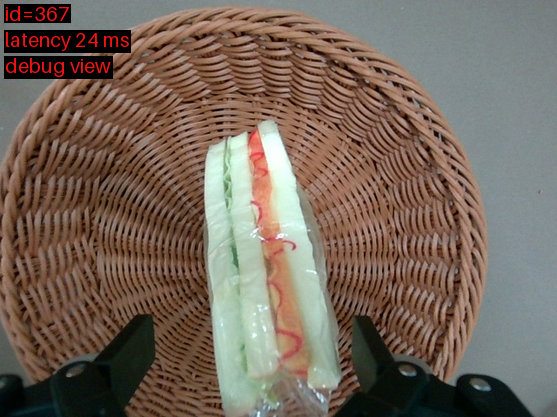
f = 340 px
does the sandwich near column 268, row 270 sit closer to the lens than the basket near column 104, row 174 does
Yes.

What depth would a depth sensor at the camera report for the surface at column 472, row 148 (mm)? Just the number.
245

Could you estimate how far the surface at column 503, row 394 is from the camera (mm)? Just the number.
92

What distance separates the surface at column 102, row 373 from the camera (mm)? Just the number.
111

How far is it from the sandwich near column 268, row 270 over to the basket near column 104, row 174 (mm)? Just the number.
153

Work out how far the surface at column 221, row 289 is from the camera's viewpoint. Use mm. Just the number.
146

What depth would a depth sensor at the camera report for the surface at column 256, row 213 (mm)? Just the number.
159

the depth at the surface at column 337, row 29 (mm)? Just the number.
179

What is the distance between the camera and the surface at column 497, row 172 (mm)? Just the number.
248

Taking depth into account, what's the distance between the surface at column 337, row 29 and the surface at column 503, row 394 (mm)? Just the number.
174

